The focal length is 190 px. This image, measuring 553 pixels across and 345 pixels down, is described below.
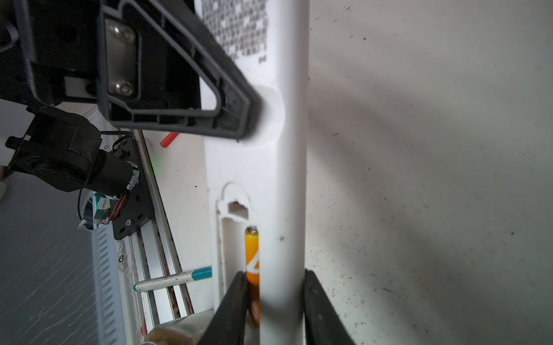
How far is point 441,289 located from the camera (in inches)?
7.38

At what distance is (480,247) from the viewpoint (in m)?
0.192

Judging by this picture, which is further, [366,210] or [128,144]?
[128,144]

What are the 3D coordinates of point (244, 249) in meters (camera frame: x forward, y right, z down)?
(0.093, -0.015, 0.036)

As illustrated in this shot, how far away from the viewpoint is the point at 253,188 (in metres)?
0.075

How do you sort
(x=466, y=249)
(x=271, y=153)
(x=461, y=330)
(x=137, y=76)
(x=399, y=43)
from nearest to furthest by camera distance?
(x=271, y=153)
(x=137, y=76)
(x=461, y=330)
(x=466, y=249)
(x=399, y=43)

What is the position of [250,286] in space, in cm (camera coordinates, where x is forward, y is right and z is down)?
(8.5, -1.1, 4.8)

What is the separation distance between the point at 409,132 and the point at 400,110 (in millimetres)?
37

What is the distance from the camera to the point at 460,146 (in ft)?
0.763

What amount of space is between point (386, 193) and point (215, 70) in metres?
0.236

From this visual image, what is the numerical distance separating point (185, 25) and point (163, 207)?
1.082ft

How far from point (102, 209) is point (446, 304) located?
0.517m

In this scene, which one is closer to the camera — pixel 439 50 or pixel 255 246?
pixel 255 246

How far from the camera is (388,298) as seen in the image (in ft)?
0.643

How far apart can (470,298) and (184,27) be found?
28.8 centimetres

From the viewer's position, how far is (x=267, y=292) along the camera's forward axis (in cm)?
7.8

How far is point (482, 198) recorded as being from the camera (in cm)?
20.7

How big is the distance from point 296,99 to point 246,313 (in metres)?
0.087

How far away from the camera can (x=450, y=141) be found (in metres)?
0.238

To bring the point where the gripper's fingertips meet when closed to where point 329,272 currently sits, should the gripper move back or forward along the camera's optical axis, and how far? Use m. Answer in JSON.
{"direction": "forward", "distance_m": 0.125}

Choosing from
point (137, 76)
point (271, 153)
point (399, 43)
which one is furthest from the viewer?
point (399, 43)

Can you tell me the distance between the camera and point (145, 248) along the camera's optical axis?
302 millimetres

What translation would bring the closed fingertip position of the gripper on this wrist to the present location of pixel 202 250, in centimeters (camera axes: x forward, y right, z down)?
(18.0, -10.2, 5.7)

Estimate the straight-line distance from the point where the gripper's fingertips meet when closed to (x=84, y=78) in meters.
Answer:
0.130

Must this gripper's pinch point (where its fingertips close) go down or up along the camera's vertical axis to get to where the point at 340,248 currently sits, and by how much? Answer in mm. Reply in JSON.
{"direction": "down", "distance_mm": 36}

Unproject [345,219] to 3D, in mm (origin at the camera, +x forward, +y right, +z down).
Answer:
(237, 85, 57)

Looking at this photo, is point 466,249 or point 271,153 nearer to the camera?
point 271,153
